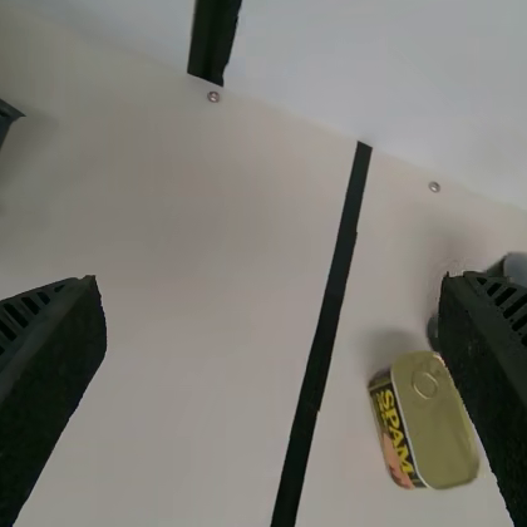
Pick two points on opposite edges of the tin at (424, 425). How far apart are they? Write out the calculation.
Real span ≈ 10.0 cm
Edges: (407, 353), (439, 488)
Span in the image = √((439 - 407)² + (488 - 353)²) = 139 px
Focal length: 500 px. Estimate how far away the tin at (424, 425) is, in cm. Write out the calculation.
Distance from the camera = focal length × real span / span in the image = 500 × 10.0 / 139 = 36.0 cm
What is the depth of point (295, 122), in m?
0.527
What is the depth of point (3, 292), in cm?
36.2
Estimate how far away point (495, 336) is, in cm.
8.9
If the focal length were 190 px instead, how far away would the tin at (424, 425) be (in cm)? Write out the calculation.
Distance from the camera = focal length × real span / span in the image = 190 × 10.0 / 139 = 13.7 cm
